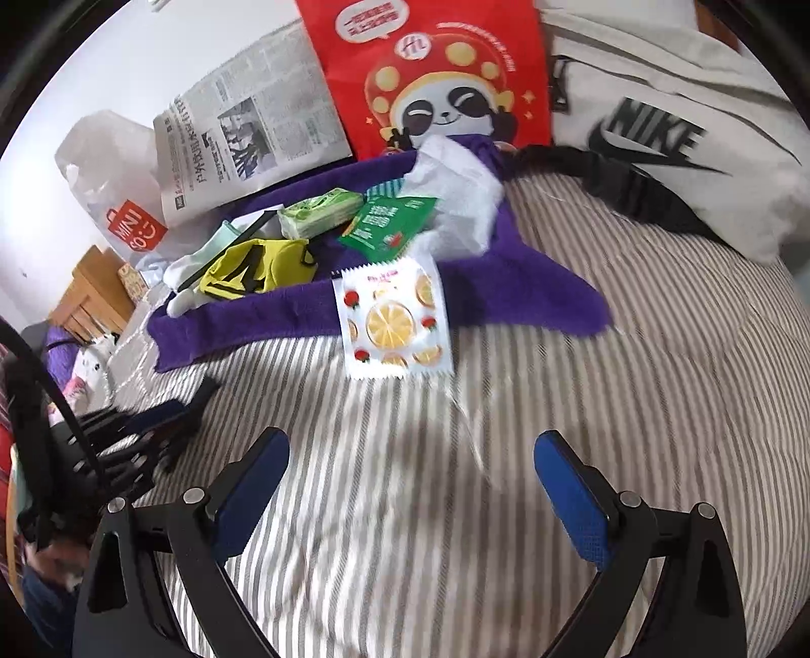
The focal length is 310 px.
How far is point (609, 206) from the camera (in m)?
0.22
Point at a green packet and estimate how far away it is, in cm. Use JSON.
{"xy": [386, 222], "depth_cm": 19.3}
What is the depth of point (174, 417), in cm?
17.2
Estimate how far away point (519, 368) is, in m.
0.15
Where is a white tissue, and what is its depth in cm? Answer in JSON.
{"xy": [445, 172], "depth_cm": 18.7}
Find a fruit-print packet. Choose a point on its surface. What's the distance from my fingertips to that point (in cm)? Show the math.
Where the fingertips would meet: at (413, 429), depth ≈ 12.9 cm
Fruit-print packet: at (395, 332), depth ≈ 16.5 cm
Ahead = object depth - fingertip depth = 16.5 - 12.9 = 3.6 cm
Right of the fingertips ≈ -1.0 cm
Down from the fingertips ≈ -4.3 cm
Distance = √(ahead² + right² + down²) = √(3.6² + (-1.0)² + (-4.3)²) = 5.7 cm
